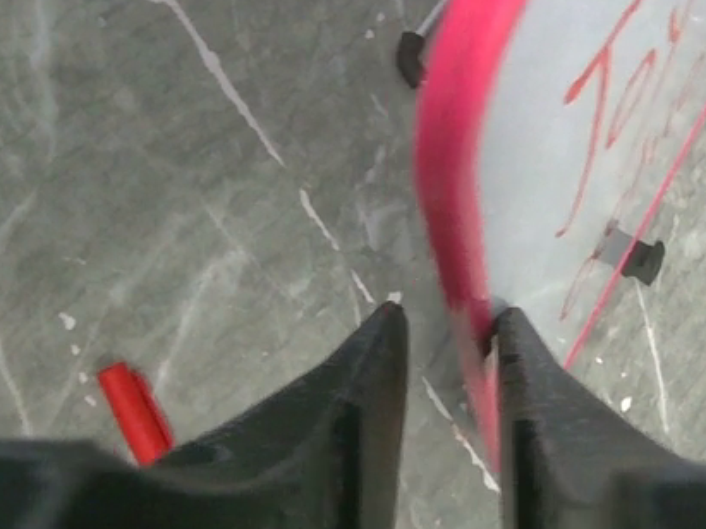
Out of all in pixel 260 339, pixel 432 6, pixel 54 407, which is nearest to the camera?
pixel 54 407

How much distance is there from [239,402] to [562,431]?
0.793 ft

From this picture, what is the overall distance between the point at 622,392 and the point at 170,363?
0.732 ft

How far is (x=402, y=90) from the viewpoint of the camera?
1.122ft

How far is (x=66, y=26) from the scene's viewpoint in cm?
29.6

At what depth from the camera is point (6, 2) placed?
0.952 ft

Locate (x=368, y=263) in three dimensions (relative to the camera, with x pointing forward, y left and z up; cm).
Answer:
(33.2, -0.8, 0.1)

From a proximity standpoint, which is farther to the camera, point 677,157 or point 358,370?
point 677,157

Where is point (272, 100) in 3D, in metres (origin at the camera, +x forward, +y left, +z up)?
(0.321, 0.033, 0.070)

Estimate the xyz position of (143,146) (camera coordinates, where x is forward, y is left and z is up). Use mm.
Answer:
(303, 79, 46)

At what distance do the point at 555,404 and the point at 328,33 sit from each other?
0.888 ft

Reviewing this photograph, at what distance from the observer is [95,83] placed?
0.980 feet

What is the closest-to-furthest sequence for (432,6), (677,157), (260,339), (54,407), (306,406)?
(306,406) → (54,407) → (260,339) → (432,6) → (677,157)

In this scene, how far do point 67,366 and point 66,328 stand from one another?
0.045 feet

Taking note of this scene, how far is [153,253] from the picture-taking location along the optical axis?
0.303 m

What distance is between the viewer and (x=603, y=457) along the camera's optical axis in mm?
73

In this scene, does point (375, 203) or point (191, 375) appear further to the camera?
point (375, 203)

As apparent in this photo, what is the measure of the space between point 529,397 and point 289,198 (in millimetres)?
237

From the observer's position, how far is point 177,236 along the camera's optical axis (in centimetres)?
30.6

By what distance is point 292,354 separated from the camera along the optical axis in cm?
31.9

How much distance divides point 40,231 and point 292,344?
4.05 inches

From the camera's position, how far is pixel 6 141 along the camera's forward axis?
0.946 ft

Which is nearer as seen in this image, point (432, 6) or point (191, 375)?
point (191, 375)
